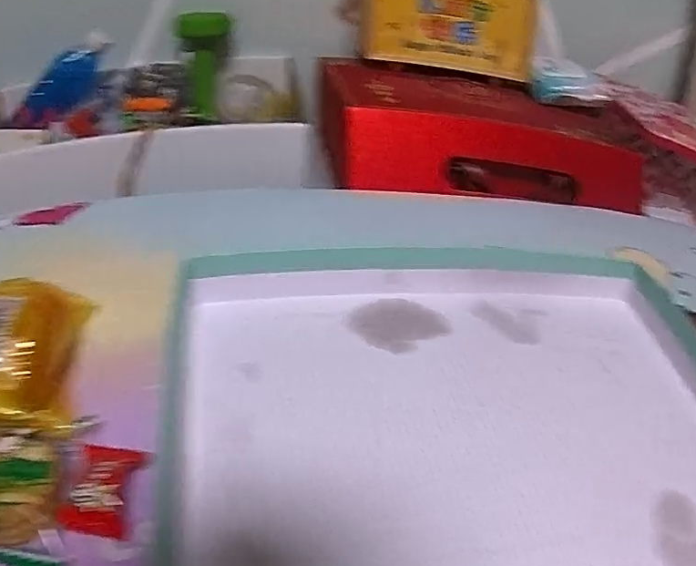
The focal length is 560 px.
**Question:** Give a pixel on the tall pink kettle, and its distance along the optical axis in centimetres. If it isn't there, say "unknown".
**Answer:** unknown

**Question:** depth of the surface at (438, 42)
**Answer:** 62.5 centimetres

**Question:** depth of the surface at (627, 428)
**Answer:** 25.6 centimetres

